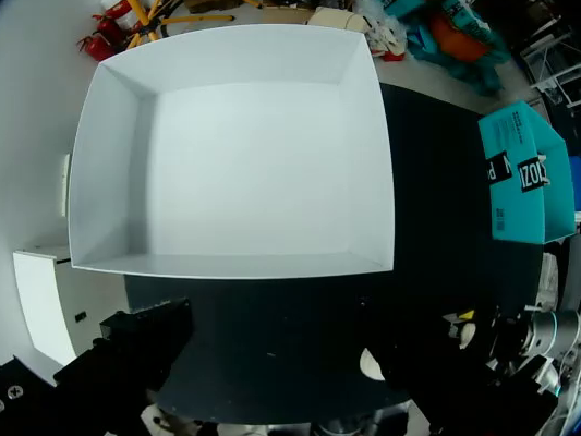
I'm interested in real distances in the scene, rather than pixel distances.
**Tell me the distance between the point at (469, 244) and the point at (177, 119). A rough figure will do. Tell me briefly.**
Looks like 612 millimeters.

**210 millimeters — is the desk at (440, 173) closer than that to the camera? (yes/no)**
no

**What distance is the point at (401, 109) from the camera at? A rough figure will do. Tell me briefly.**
366 millimeters or so.

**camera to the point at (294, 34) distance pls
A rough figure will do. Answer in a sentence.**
I'd estimate 226 millimeters.

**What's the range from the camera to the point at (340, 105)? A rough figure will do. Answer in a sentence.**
The camera is 351 millimeters from the point at (340, 105).

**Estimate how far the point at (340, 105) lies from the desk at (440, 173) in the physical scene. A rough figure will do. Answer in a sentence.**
It's about 230 millimeters.

